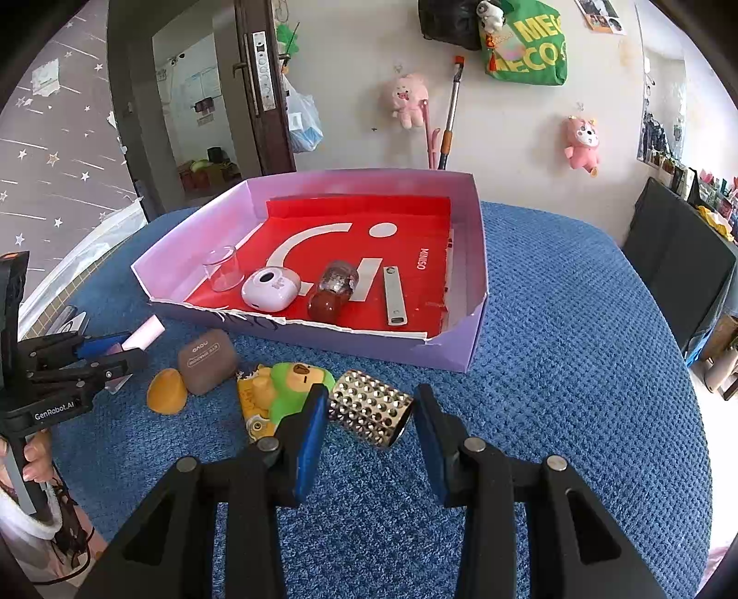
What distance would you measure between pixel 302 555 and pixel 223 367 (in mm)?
132

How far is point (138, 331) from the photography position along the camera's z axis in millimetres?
170

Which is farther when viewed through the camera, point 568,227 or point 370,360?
point 568,227

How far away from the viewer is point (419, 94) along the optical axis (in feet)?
2.602

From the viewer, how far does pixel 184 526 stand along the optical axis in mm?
41

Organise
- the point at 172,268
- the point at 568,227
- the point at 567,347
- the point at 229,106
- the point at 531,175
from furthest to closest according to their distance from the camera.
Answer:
the point at 229,106 > the point at 531,175 > the point at 568,227 > the point at 172,268 > the point at 567,347

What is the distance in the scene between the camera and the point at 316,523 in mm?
116

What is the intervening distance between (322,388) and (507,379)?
12.3 cm

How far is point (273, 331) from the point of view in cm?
18.9

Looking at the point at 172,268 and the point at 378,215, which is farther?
the point at 378,215

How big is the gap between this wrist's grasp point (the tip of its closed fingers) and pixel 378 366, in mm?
56

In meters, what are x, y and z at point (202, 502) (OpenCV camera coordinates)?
(-0.046, 0.050, 0.055)

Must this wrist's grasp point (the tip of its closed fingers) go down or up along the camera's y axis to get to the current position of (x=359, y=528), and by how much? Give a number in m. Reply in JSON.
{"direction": "down", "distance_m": 0.068}

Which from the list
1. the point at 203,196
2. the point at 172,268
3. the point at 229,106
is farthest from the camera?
the point at 203,196

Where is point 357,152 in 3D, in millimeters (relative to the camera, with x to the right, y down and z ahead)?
(-55, -754, 1115)

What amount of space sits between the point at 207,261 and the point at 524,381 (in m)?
0.292

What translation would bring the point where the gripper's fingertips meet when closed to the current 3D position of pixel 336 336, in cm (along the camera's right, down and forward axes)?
(-2.1, -2.7, 4.0)

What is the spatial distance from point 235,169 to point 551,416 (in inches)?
171.45

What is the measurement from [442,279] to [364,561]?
215mm

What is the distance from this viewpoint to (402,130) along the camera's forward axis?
3.219 ft

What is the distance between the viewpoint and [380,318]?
8.43 inches

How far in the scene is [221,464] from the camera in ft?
0.228

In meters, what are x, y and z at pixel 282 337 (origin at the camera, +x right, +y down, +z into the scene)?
(-0.062, 0.013, 0.195)

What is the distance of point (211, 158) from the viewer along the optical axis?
3201 millimetres

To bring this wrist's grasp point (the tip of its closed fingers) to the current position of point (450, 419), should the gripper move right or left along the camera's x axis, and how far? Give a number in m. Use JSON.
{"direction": "right", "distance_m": 0.027}

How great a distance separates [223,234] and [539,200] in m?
1.208

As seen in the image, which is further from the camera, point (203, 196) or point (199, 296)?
point (203, 196)
